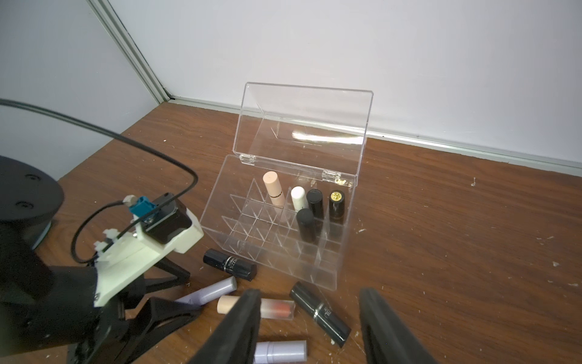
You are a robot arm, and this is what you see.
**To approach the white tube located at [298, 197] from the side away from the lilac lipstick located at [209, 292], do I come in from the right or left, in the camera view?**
right

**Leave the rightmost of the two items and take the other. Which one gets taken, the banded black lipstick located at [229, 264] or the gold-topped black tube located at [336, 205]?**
the banded black lipstick

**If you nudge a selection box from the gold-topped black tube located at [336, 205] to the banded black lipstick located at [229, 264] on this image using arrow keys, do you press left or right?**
left

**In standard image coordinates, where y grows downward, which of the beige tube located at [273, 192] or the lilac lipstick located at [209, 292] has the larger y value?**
the lilac lipstick

